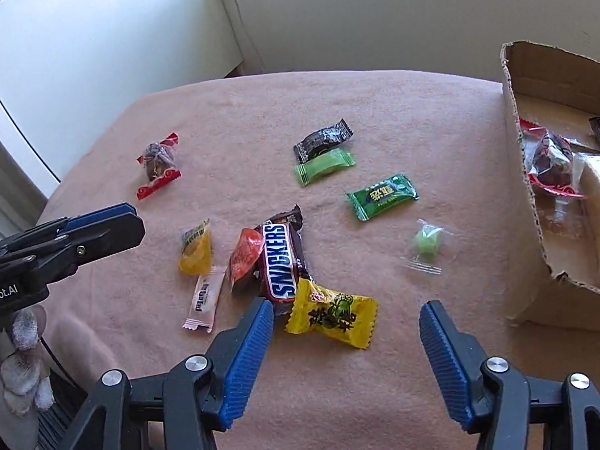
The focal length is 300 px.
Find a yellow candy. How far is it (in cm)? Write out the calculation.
Location: (331, 313)
Edges: (327, 336), (340, 291)
Apparent size = sqrt((340 - 327)^2 + (336 - 291)^2) = 47 px
Physical size: about 2.4 cm
Distance from the camera = focal length * physical size / apparent size = 300 * 2.4 / 47 = 15.3 cm
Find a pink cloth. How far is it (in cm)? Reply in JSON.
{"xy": [391, 409], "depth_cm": 12.9}
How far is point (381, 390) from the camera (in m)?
0.136
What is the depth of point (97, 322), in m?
0.183
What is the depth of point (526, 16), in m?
0.446
